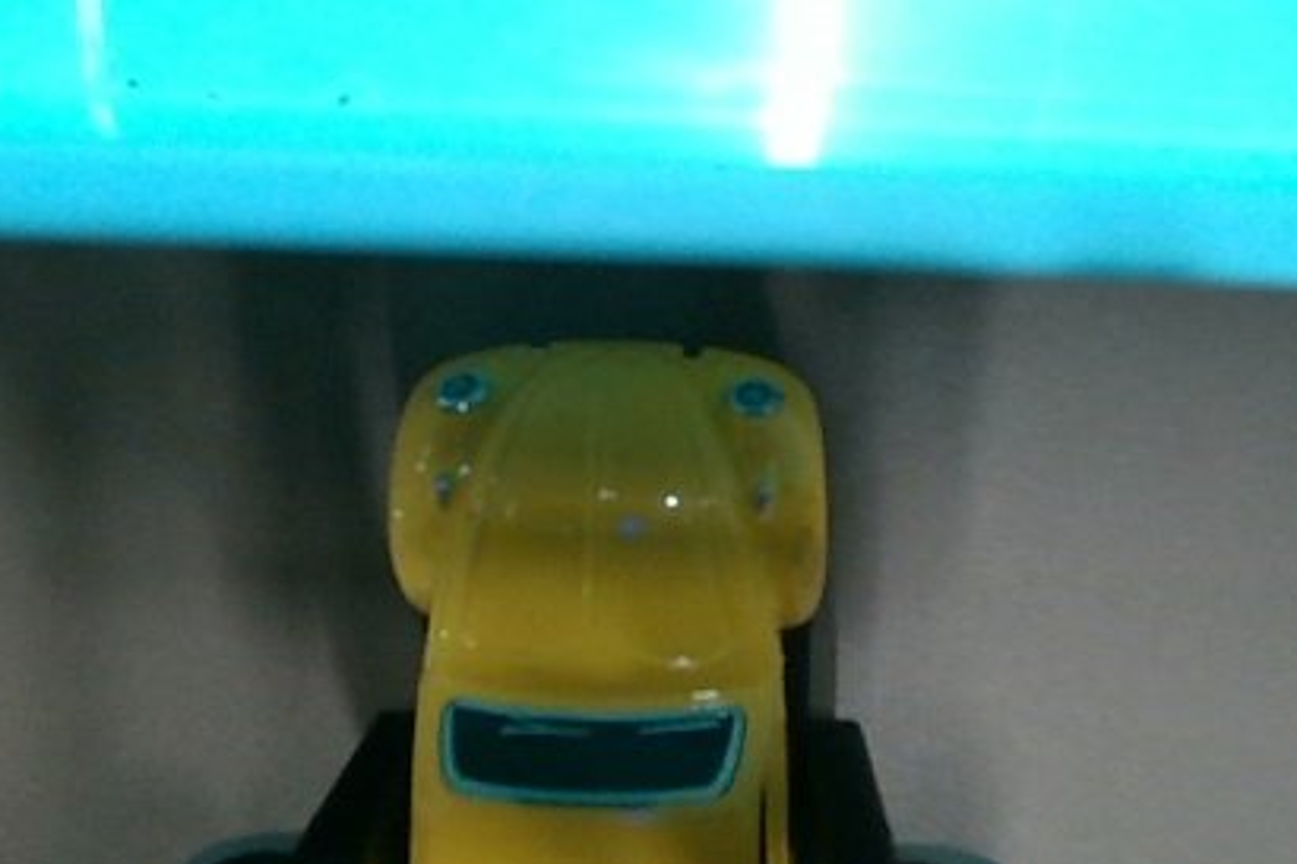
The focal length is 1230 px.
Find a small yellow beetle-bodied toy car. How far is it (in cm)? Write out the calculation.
Location: (605, 780)
Edges: (419, 726), (786, 726)
Apparent span = 786 − 419 = 367 px
Real span ≈ 3.7 cm
Distance from the camera = focal length × real span ÷ apparent span = 1230 × 3.7 ÷ 367 = 12.4 cm
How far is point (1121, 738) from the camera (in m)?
0.169
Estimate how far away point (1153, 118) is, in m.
0.158
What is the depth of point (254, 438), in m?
0.158
